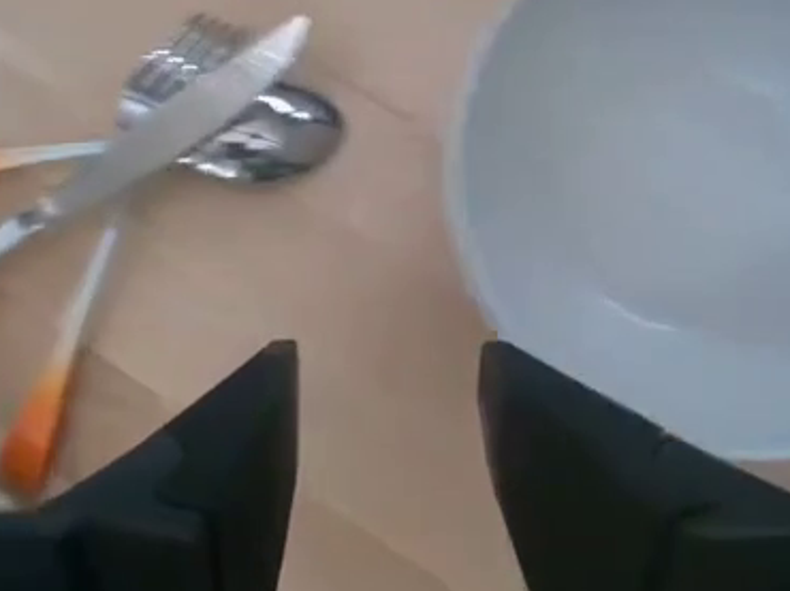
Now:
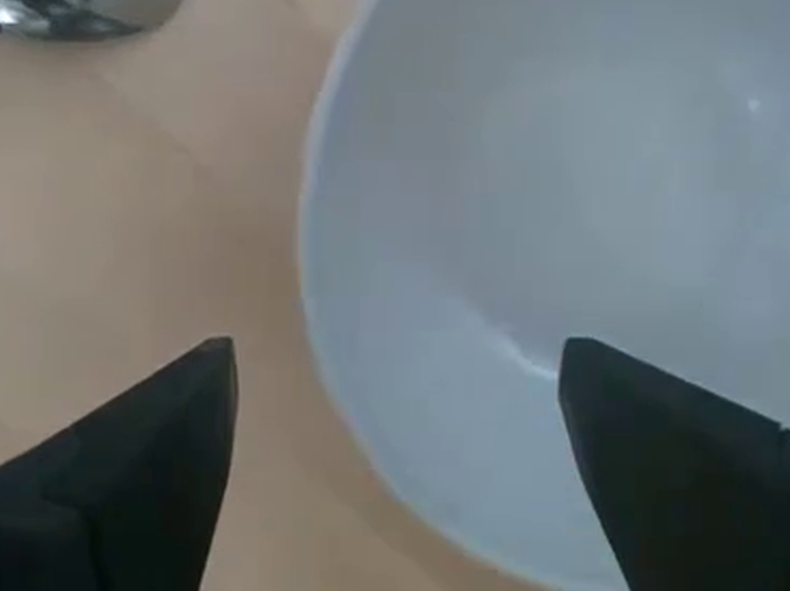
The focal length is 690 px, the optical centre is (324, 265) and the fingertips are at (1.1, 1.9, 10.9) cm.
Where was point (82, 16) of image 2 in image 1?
[272, 163]
